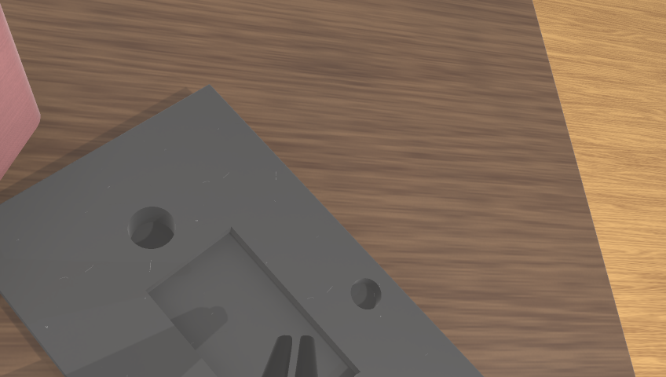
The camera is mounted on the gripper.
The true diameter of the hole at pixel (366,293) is 1.1 centimeters.
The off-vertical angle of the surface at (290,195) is 90°.
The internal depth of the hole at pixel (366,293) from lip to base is 0.6 centimeters.
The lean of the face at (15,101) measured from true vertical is 0°.
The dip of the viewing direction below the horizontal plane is 60°.
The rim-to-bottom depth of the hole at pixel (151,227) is 1.4 centimeters.
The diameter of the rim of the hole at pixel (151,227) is 1.5 centimeters.
